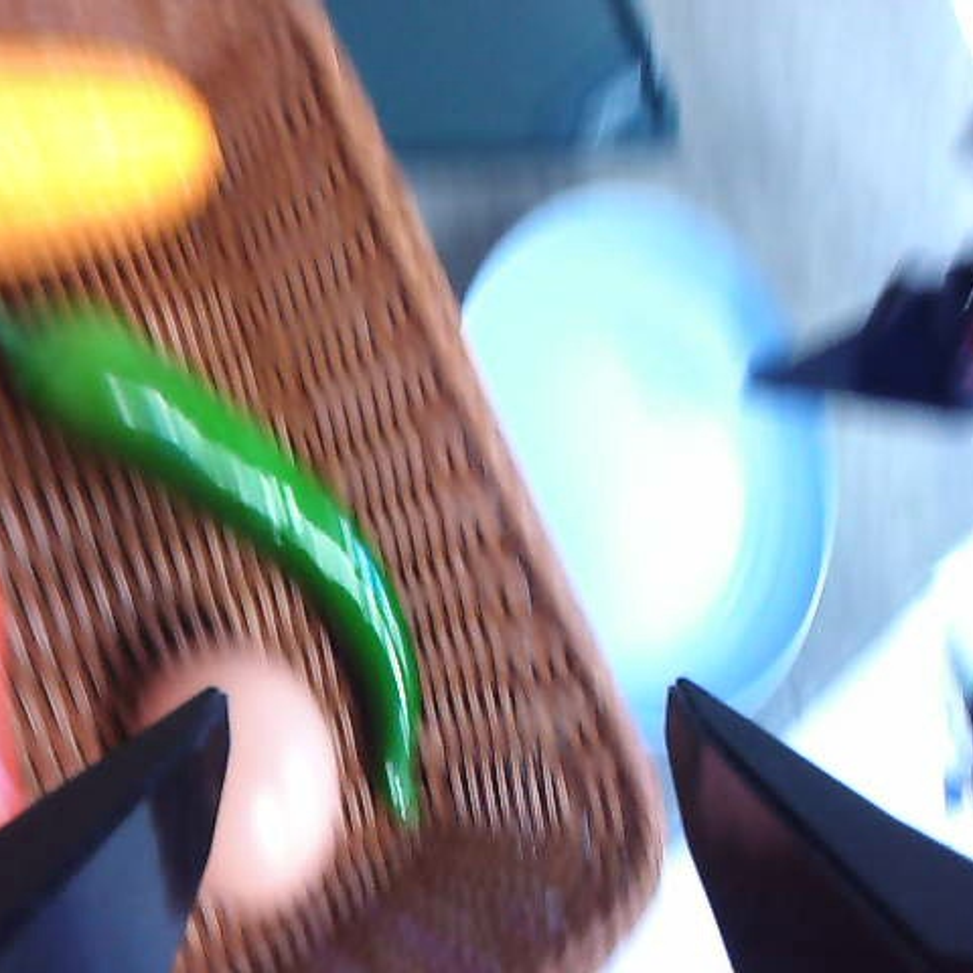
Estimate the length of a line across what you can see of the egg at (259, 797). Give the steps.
True size ≈ 6.0 cm
Opposite edges: (207, 653), (297, 901)
Size in the image = sqrt((297 - 207)^2 + (901 - 653)^2) = 264 px
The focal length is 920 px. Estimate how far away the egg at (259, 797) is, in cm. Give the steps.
Distance from the camera = focal length * true size / size in the image = 920 * 6.0 / 264 = 20.9 cm
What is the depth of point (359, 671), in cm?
25.6
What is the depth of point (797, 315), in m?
0.495
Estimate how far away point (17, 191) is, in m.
0.202
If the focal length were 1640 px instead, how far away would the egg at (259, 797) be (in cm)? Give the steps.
Distance from the camera = focal length * true size / size in the image = 1640 * 6.0 / 264 = 37.3 cm
